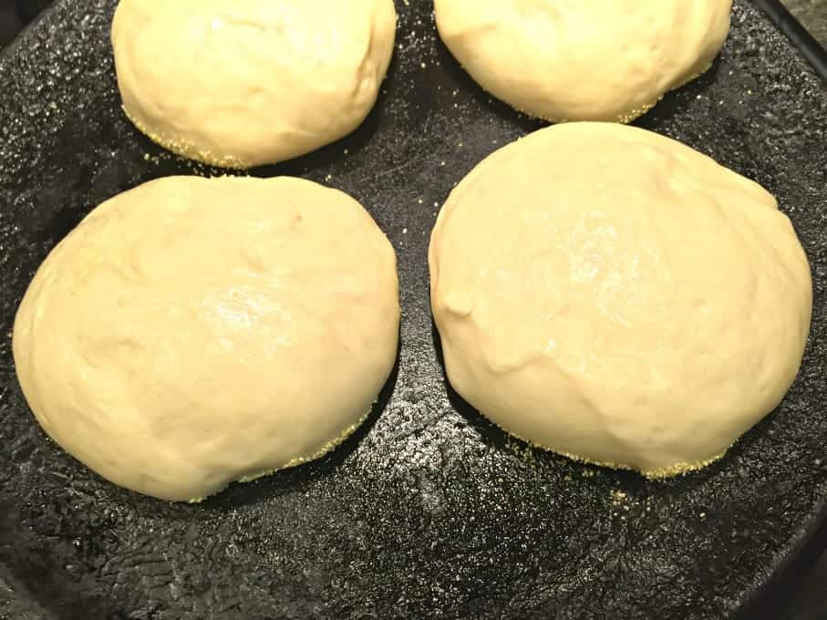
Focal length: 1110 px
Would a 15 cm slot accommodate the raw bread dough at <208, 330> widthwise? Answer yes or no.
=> Yes.
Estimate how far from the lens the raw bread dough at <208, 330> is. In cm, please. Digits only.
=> 26.6
